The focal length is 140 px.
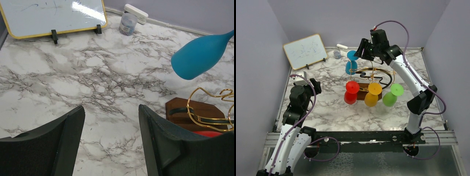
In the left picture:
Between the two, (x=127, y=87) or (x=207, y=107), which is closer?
(x=127, y=87)

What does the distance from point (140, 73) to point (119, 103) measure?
0.137m

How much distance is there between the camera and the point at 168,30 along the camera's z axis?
24.65 inches

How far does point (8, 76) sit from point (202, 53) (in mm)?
473

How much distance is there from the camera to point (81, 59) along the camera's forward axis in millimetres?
450

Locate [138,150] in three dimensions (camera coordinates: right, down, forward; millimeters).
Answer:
(53, 158, 370)

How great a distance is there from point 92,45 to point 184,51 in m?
0.294

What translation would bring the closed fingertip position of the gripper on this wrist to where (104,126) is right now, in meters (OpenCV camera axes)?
(-0.029, 0.078, 0.228)

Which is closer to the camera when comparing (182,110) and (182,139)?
(182,139)

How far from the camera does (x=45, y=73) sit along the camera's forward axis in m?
0.401

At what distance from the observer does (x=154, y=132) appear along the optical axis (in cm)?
8.9

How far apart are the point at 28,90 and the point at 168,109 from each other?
0.400 meters

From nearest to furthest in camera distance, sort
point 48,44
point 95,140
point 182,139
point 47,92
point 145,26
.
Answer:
1. point 182,139
2. point 95,140
3. point 47,92
4. point 48,44
5. point 145,26

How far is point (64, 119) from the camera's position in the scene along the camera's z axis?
0.101 metres

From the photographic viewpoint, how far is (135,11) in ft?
1.873

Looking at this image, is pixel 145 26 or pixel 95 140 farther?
pixel 145 26

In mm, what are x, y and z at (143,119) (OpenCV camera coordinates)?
(22, 25, 122)

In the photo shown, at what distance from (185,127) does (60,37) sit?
18.92 inches

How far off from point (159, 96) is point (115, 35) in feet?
0.896

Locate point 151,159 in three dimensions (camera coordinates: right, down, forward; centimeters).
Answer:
(2.3, 4.7, 9.7)

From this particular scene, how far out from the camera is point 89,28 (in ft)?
1.570

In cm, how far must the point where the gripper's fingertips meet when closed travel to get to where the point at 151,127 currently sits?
6.1

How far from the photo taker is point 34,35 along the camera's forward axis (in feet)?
1.353

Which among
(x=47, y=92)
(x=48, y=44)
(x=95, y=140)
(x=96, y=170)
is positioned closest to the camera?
(x=96, y=170)

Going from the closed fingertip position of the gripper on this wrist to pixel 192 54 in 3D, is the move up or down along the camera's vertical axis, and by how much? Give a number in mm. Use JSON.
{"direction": "up", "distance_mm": 95}

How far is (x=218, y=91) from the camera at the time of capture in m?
0.535

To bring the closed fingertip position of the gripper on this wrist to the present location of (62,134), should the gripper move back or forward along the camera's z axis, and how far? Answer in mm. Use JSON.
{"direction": "back", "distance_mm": 61}
